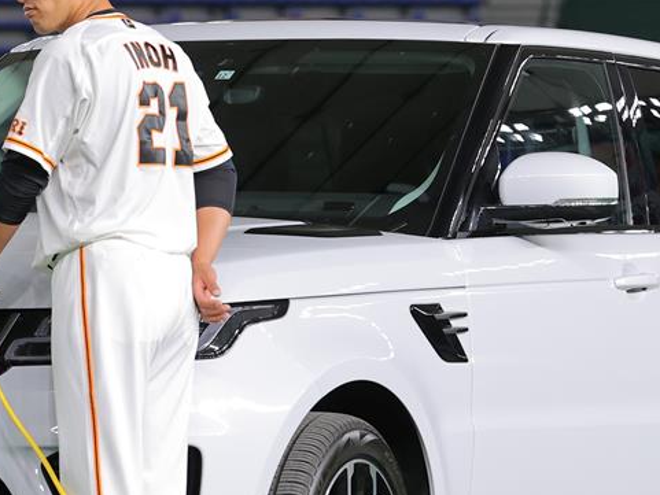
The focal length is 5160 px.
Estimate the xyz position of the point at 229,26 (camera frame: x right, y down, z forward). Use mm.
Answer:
(-301, -663, 15503)

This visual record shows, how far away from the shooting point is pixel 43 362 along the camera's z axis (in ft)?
40.9

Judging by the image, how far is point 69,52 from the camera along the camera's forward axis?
12.4 metres

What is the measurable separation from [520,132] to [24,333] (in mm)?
2533

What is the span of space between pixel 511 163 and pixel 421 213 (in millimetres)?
400

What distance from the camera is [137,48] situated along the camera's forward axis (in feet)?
41.2

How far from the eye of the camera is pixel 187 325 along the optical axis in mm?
12269

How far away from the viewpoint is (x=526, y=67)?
1498 centimetres

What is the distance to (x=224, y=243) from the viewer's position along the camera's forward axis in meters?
13.1

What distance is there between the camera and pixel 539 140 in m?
14.9

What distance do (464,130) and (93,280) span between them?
2290 mm

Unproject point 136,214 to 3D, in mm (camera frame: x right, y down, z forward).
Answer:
(-463, -79, 12342)

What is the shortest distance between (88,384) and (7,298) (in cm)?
50

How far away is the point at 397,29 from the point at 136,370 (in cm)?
340

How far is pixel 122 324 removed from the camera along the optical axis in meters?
12.2

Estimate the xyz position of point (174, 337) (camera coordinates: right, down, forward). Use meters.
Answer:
(-0.37, 0.21, 12.25)

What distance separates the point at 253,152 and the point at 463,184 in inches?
28.0

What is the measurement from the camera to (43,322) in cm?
1259
